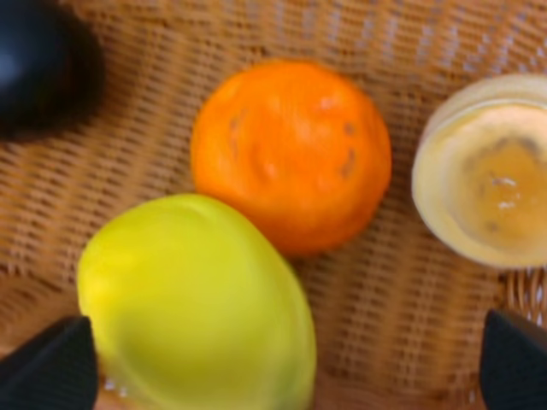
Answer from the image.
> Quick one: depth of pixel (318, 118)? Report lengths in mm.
179 mm
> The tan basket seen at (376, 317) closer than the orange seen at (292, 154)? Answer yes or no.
no
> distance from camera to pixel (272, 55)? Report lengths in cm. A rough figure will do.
25 cm
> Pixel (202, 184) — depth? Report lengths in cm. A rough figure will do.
19 cm
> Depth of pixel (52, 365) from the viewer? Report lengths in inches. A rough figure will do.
4 in
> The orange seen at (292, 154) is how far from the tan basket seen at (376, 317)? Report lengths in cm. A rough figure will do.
9 cm
